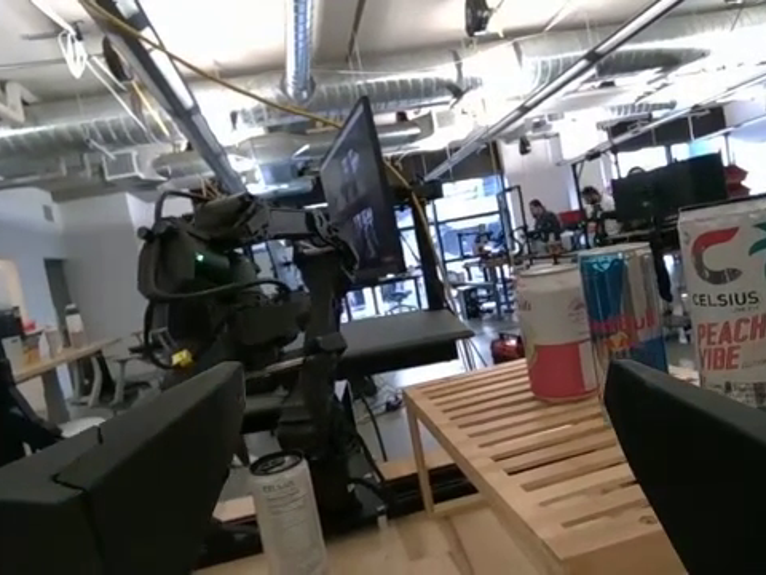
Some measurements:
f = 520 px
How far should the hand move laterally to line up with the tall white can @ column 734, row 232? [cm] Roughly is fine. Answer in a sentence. The sideways correction needed to align the end effector with the tall white can @ column 734, row 232 is 19 centimetres right.
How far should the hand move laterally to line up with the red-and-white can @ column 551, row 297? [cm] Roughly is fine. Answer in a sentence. The sideways correction needed to align the end effector with the red-and-white can @ column 551, row 297 is 14 centimetres right.
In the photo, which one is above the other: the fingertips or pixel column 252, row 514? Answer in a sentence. The fingertips appear above pixel column 252, row 514 in the photo.
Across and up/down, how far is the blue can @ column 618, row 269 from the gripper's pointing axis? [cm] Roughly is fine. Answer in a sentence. The sideways and vertical offset from the gripper's axis to the blue can @ column 618, row 269 is 16 centimetres right and 6 centimetres down.
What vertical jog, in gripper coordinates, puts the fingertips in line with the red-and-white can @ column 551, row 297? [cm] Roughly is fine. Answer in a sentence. The TCP, moving up or down in the gripper's frame to center on the red-and-white can @ column 551, row 297, needs to go 11 centimetres down.
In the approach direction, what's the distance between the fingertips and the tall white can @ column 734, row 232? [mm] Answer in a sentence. Looking down the gripper's axis, the fingertips are behind the tall white can @ column 734, row 232 by 195 millimetres.
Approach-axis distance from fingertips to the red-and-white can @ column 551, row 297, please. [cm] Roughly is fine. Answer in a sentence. The axial distance from the jaws to the red-and-white can @ column 551, row 297 is 33 centimetres.
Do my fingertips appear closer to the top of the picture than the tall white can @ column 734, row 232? No.
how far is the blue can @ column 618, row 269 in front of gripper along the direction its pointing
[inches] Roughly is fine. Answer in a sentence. Projected onto the approach axis, the distance from the fingertips to the blue can @ column 618, row 269 comes to 10 inches.
